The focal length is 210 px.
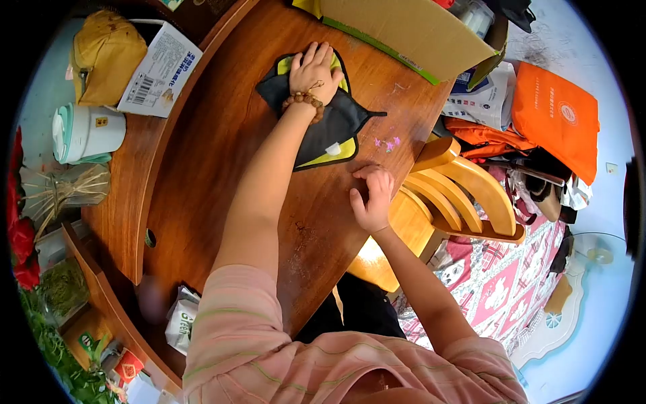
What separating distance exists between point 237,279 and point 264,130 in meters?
0.309

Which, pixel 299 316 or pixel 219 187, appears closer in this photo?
pixel 219 187

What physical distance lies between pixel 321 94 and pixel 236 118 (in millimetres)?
194

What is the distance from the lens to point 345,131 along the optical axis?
397mm

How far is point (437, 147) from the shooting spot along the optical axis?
0.361 meters

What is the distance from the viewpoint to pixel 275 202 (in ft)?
0.979

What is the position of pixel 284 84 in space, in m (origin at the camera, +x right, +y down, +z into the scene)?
(-0.081, -0.255, 0.363)

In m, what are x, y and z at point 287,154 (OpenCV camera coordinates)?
(-0.056, -0.085, 0.314)

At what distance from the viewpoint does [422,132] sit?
1.349 feet

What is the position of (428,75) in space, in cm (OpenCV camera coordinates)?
(24.8, -31.4, 36.8)

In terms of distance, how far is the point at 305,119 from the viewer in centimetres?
33.7

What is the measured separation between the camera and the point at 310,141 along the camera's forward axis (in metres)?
0.401

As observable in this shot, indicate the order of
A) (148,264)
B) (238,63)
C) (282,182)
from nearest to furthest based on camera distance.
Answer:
(282,182) < (238,63) < (148,264)

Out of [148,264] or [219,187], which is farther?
[148,264]

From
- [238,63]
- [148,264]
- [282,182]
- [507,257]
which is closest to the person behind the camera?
[282,182]

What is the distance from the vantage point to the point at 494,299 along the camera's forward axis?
846 millimetres

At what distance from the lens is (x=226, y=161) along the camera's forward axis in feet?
1.385

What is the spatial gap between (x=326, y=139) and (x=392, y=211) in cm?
48.2

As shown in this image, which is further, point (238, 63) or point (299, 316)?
point (299, 316)

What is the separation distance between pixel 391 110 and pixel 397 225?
0.512 meters

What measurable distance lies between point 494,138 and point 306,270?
30.19 inches

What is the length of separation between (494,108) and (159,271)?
1177mm

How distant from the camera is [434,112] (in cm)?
39.7
